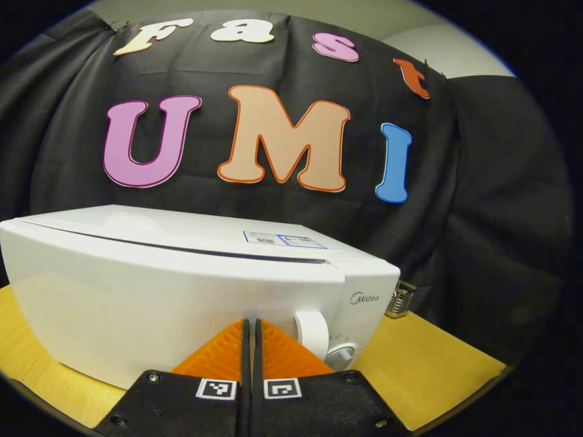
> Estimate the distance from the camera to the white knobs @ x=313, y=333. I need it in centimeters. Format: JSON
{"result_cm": 12.5}
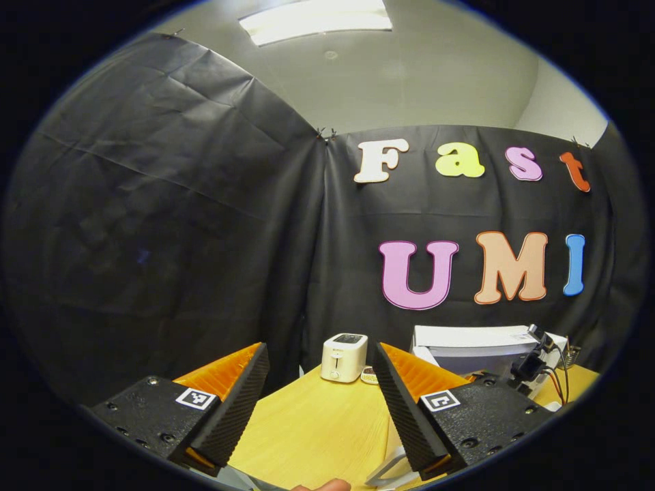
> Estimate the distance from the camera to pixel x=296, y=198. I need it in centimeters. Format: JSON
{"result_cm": 87.7}
